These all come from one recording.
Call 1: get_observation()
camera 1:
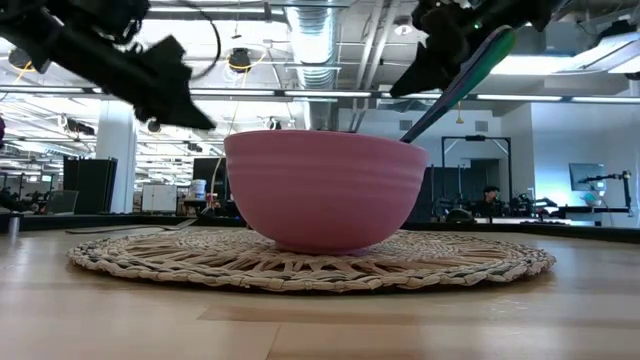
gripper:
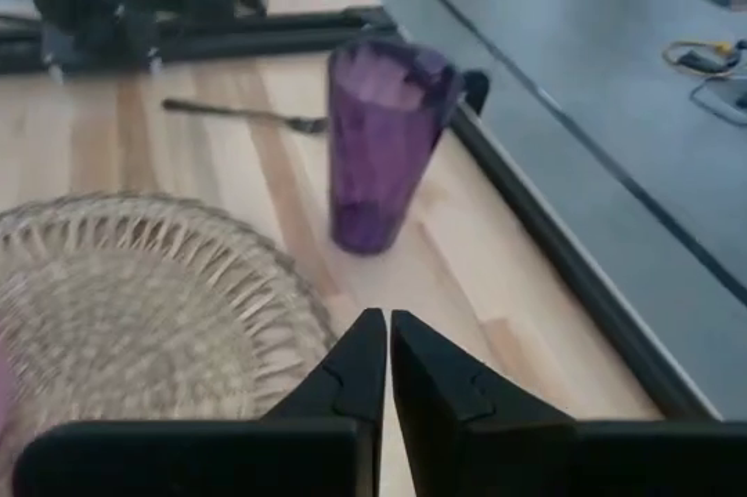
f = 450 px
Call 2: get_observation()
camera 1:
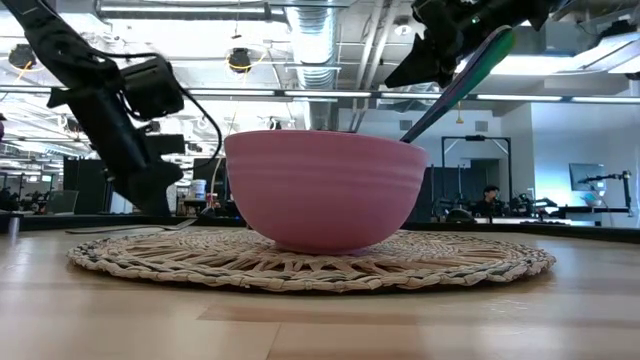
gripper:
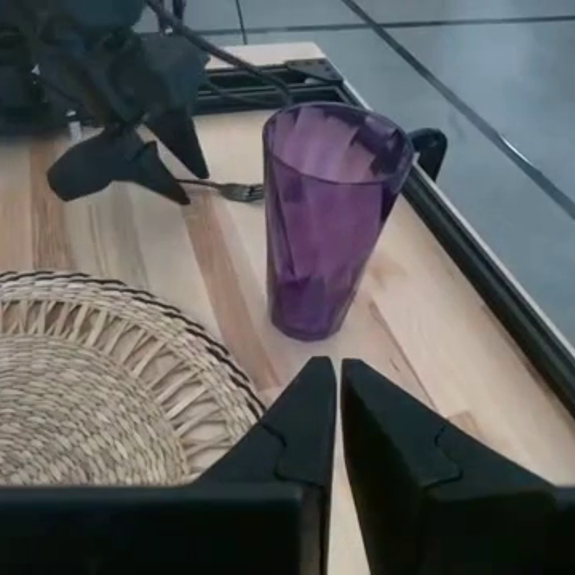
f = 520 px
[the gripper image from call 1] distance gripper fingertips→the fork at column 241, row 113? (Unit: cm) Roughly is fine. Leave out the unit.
44
